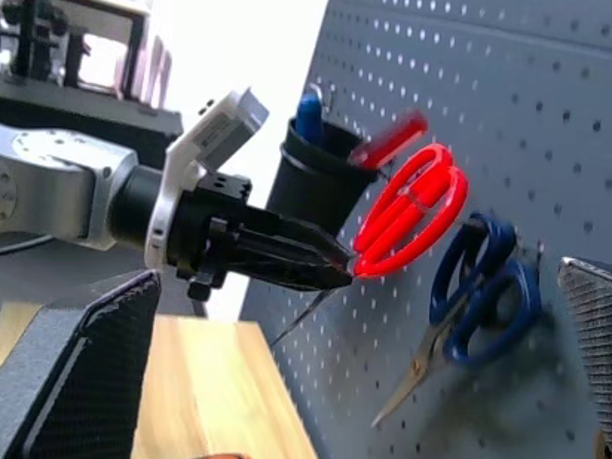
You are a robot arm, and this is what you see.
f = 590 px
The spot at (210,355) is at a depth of sixty-four centimetres.
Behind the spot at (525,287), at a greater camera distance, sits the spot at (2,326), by thirty-one centimetres.
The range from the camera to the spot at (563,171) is thirty-three centimetres.
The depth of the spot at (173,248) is thirty-four centimetres.
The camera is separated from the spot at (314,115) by forty-two centimetres.
